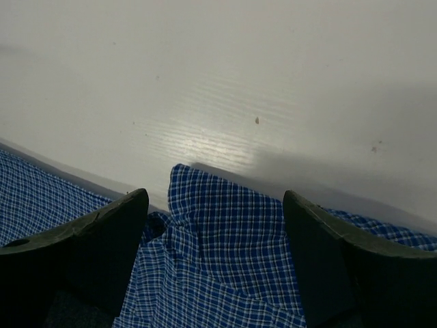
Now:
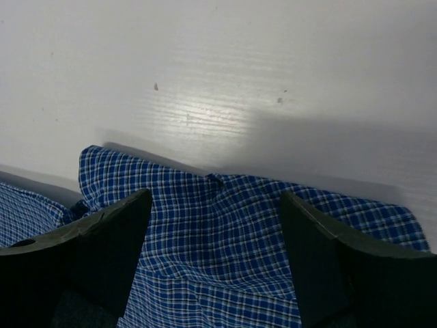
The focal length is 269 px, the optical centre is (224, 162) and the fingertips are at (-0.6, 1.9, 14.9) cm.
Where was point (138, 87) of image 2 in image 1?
[238, 119]
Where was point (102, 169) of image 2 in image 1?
[194, 187]
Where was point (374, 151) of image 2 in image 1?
out of view
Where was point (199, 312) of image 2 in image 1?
out of view
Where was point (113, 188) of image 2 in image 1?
[204, 205]
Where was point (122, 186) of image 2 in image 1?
[214, 205]
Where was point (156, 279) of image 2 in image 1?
[235, 297]
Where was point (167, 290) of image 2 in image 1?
[245, 309]
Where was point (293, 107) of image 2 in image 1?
[386, 157]
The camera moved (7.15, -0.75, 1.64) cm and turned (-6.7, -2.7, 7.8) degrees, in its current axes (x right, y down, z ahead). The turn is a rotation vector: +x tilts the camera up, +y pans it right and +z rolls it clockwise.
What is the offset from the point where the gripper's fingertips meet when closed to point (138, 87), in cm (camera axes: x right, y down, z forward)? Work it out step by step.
Same point in image 1: (238, 119)
Lens distortion: small
Without the rotation = (238, 119) rotated by (6.7, 2.7, -7.8) degrees = (243, 83)
Disparity in x = 243 - 138 = 105 px
Pixels from centre = 243 - 224 = 19 px
Depth = (focal length × move right - pixels from centre × move ahead) / disparity = (269 × 7.15 - 19 × 1.64) / 105 = (1923.35 - 31.16) / 105 = 1892.19 / 105 = 18.0 cm
Right of the camera = (x - centre x) × depth / focal length = (138 - 224) × 18.0 / 269 = -5.8 cm
Down from the camera = (y - centre y) × depth / focal length = (87 - 162) × 18.0 / 269 = -5.0 cm
Offset = (right, down, depth) - fingertips = (-5.8, -5.0, 18.0) - (-0.6, 1.9, 14.9) = (-5.2, -6.9, 3.1) cm
If I closed now, would that point be between the fingertips? no
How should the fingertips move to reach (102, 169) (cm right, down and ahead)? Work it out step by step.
Same point in image 1: (194, 187)
Lens distortion: small
Without the rotation = (194, 187) rotated by (6.7, 2.7, -7.8) degrees = (208, 158)
Disparity in x = 208 - 102 = 106 px
Pixels from centre = 208 - 224 = -16 px
Depth = (focal length × move right - pixels from centre × move ahead) / disparity = (269 × 7.15 - (-16) × 1.64) / 106 = (1923.35 - (-26.24)) / 106 = 1949.59 / 106 = 18.4 cm
Right of the camera = (x - centre x) × depth / focal length = (102 - 224) × 18.4 / 269 = -8.3 cm
Down from the camera = (y - centre y) × depth / focal length = (169 - 162) × 18.4 / 269 = 0.5 cm
Offset = (right, down, depth) - fingertips = (-8.3, 0.5, 18.4) - (-0.6, 1.9, 14.9) = (-7.7, -1.4, 3.5) cm
If I closed now, would that point be between the fingertips? no
